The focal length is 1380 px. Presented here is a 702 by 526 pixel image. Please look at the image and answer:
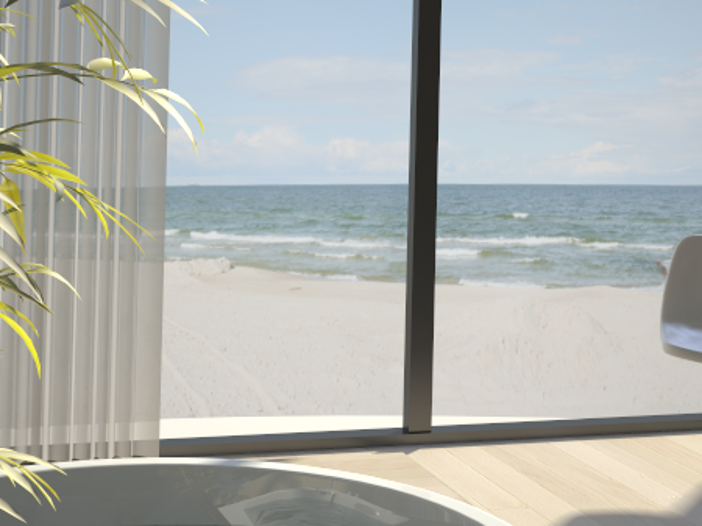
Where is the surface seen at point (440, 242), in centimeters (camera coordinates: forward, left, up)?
(1498, -96, 23)

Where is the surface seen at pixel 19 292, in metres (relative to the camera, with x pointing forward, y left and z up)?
(1.28, 0.31, -0.03)

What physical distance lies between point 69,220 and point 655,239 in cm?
1188

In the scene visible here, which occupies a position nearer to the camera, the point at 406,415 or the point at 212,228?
the point at 406,415

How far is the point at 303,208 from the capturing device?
581 inches

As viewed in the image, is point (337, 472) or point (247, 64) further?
point (247, 64)

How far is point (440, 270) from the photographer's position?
15.0 meters

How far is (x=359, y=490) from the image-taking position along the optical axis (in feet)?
11.1

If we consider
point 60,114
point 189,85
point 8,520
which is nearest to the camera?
point 8,520

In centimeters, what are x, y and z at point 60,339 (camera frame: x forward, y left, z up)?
(394, 82, -21)

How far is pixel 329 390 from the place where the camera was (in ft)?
49.3

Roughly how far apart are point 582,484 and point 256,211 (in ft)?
35.6

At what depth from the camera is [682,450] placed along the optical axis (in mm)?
4435

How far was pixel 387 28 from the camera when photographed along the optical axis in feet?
48.0

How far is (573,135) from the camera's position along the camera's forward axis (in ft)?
48.9

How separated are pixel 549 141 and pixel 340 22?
2.60 meters

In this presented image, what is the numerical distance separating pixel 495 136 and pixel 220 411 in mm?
4123

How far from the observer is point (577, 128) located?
48.9ft

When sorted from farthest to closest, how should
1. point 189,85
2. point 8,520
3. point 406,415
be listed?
point 189,85
point 406,415
point 8,520

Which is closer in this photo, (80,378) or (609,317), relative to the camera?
(80,378)

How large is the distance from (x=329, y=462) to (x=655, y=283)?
11888 mm

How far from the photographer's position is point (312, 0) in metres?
14.5

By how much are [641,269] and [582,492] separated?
1143cm
